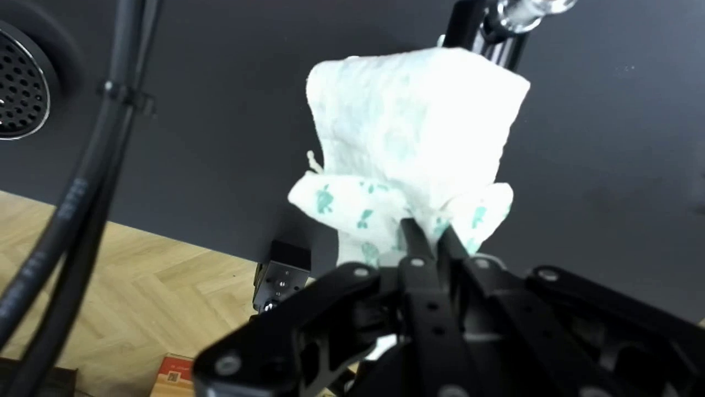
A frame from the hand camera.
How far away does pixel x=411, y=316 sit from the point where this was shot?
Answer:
94 mm
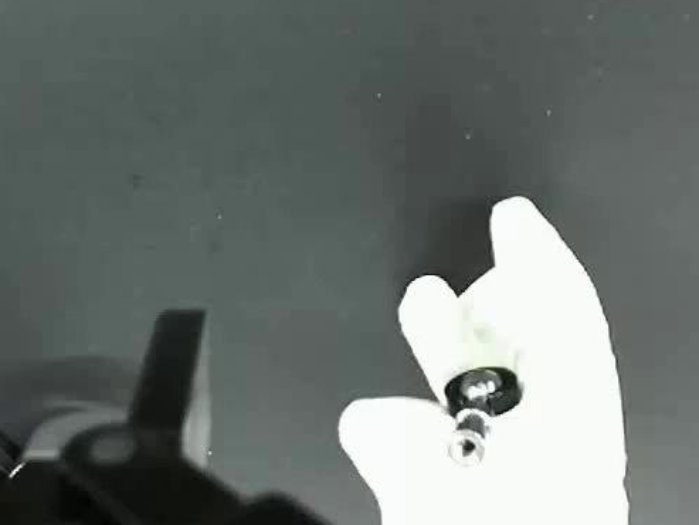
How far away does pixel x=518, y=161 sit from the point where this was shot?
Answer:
599 mm
